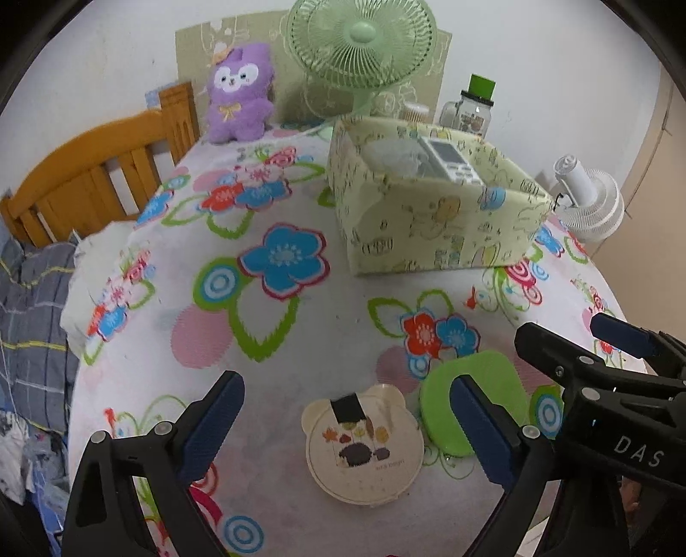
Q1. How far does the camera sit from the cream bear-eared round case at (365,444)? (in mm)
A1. 144 mm

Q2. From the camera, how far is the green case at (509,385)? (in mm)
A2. 172 mm

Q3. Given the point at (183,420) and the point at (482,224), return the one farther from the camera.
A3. the point at (482,224)

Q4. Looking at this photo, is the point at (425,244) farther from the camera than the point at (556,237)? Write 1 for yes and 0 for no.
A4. 0

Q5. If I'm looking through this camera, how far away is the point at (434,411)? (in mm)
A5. 160 mm

